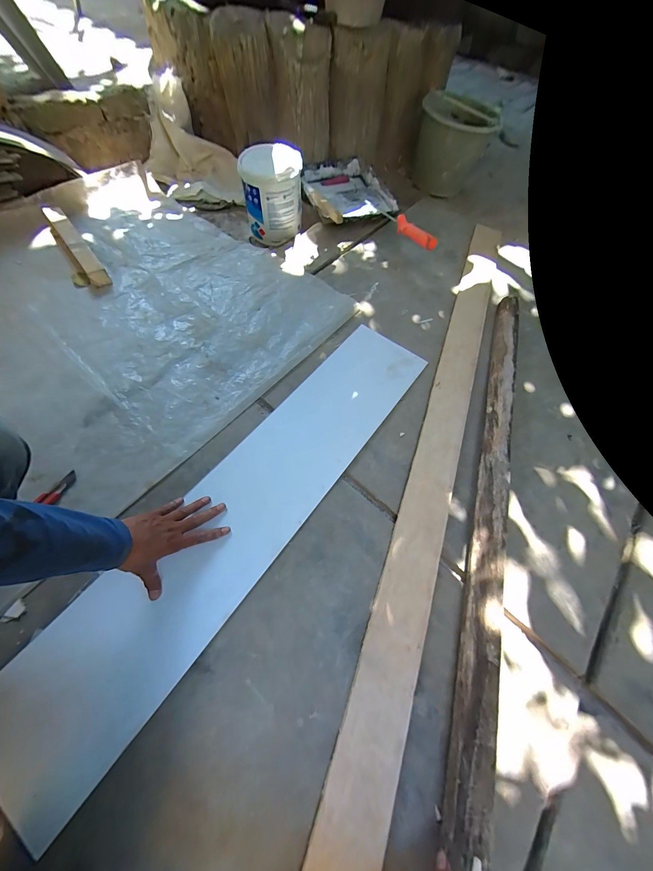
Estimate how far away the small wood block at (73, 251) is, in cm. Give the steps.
Edge pixels: (46, 205), (99, 289)
Actual span ≈ 27.1 cm
Apparent span = √((99 − 46)² + (289 − 205)²) = 99 px
Focal length ≈ 300 px
Distance from the camera = focal length × actual span ÷ apparent span = 300 × 27.1 ÷ 99 = 82.1 cm
